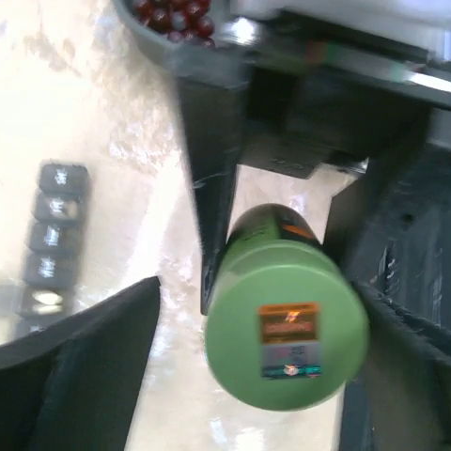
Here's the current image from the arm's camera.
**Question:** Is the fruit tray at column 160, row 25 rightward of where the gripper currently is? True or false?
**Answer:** false

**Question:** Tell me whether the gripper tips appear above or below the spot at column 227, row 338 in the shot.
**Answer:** above

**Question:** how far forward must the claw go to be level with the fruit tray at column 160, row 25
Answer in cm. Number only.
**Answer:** 33.5

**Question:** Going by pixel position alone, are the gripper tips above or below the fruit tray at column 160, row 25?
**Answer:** below

